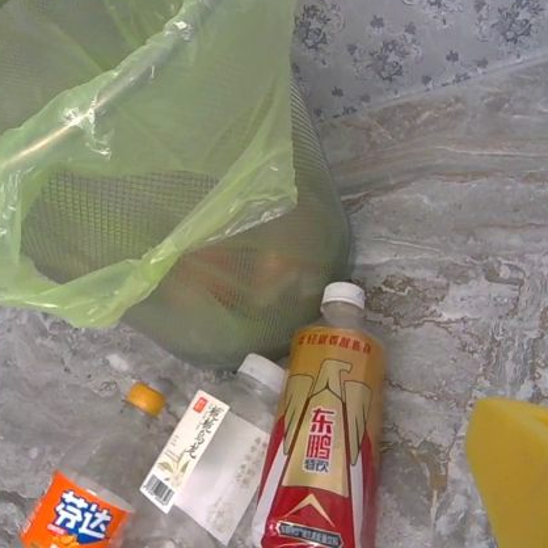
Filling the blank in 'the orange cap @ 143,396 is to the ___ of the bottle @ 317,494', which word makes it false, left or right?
right
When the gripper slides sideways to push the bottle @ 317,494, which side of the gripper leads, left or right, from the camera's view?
right
